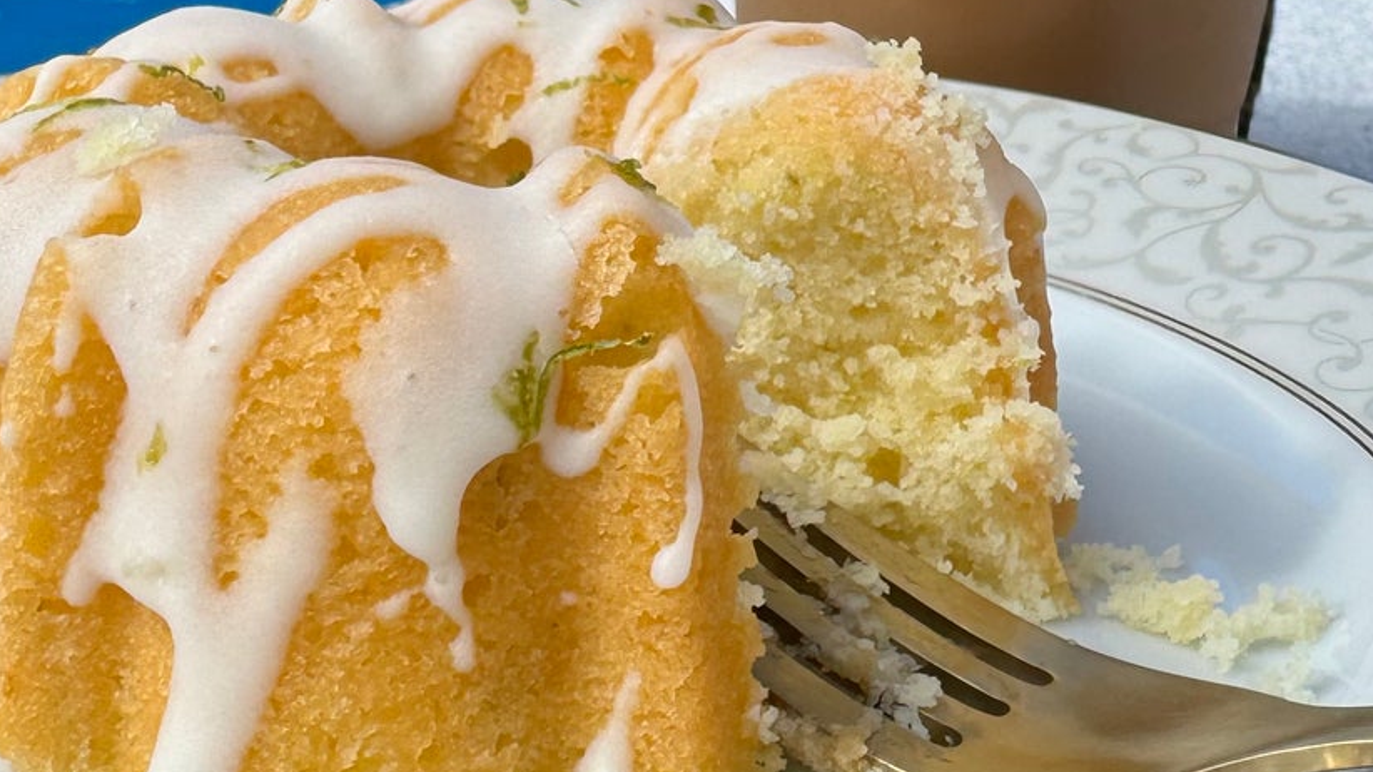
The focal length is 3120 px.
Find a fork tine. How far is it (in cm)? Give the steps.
Pixel: (917, 602)
Opposite edges: (757, 512), (1056, 675)
Size in pixels = sqrt((1056 - 757)^2 + (675 - 512)^2) = 341 px
Physical size ≈ 2.7 cm
Distance = focal length * physical size / size in pixels = 3120 * 2.7 / 341 = 24.7 cm
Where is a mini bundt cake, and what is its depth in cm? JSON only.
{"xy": [428, 405], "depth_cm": 23.8}
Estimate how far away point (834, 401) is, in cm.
28.2
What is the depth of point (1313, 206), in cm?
31.3
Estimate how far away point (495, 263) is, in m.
0.240
